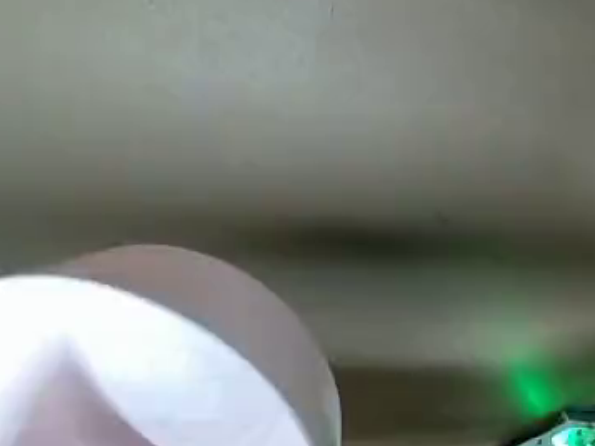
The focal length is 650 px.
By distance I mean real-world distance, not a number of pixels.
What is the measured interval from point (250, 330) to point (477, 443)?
2.330 ft

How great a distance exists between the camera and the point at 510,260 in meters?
0.553

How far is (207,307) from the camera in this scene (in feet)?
0.492

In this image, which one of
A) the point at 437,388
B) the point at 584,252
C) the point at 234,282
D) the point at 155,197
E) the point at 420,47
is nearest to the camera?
the point at 234,282

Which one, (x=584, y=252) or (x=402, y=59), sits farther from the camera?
(x=584, y=252)

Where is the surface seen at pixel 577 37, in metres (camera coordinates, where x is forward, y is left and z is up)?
(0.416, -0.185, 0.123)

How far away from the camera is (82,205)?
427mm

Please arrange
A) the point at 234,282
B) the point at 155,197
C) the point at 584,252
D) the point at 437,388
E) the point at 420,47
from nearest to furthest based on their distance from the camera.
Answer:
the point at 234,282 → the point at 420,47 → the point at 155,197 → the point at 584,252 → the point at 437,388

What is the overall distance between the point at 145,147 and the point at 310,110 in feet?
0.340

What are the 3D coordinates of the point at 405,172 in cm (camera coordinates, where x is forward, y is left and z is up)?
(46.3, -7.9, 3.6)

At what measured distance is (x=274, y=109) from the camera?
0.409m

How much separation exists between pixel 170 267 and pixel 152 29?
23.8 centimetres

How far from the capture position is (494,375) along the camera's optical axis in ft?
2.220

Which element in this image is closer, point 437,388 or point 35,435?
point 35,435

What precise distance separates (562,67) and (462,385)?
1.226ft

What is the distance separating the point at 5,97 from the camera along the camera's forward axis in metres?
0.372

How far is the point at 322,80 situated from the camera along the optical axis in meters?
0.402

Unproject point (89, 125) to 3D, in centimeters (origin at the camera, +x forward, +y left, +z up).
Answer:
(39.2, 11.9, 5.6)

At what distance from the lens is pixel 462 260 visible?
540 mm

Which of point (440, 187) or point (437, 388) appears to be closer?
point (440, 187)

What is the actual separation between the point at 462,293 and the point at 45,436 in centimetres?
43.0

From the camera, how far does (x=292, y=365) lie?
15.6 centimetres

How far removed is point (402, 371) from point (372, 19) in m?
0.372
